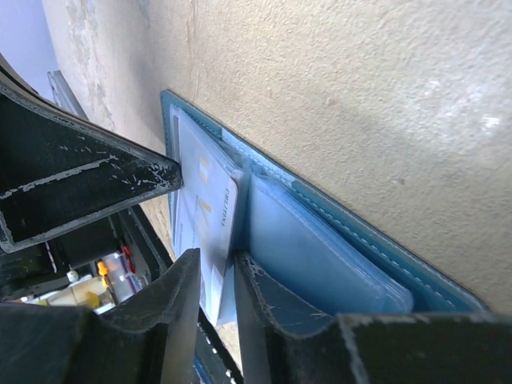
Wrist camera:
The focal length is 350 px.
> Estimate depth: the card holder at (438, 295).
3.0 inches
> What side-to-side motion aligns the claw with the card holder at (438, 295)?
2.0 inches right
